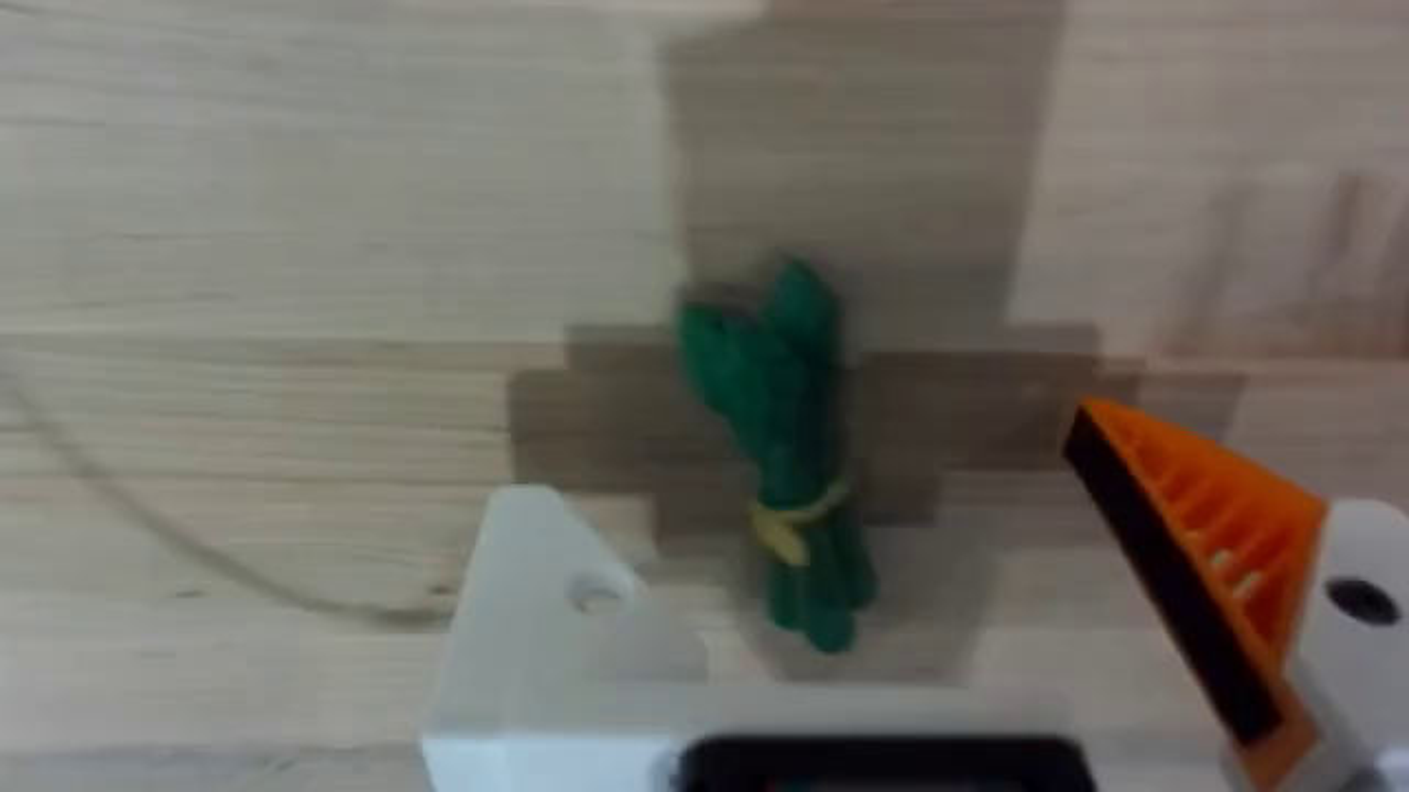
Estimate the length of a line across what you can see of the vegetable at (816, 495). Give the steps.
True size ~ 8.4 cm
Edges: (752, 304), (857, 615)
Size in pixels = sqrt((857 - 752)**2 + (615 - 304)**2) = 328 px
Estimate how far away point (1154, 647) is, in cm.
24.2
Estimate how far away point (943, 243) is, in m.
0.177
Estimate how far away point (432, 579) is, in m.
0.218
